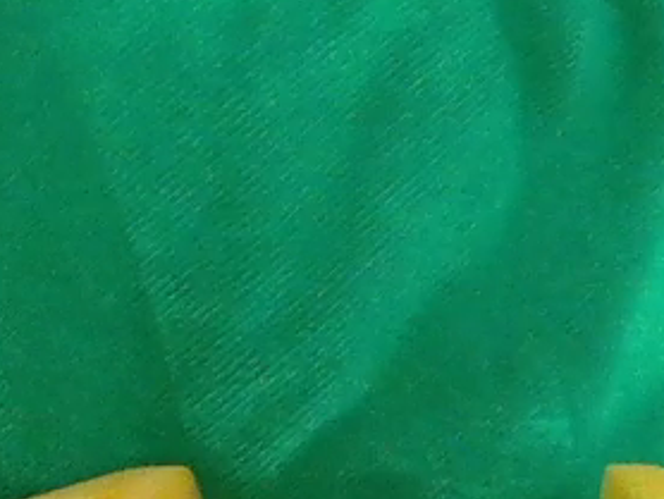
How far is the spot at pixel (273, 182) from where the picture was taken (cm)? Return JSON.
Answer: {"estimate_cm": 8.4}
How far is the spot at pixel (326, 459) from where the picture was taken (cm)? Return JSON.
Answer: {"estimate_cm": 9.0}
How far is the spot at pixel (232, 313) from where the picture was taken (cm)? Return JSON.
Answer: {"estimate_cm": 8.6}
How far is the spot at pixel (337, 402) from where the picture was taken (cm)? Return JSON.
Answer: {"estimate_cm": 8.9}
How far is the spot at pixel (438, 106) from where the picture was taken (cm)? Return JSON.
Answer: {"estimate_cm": 8.5}
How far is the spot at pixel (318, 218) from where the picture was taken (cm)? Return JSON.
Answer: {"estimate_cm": 8.5}
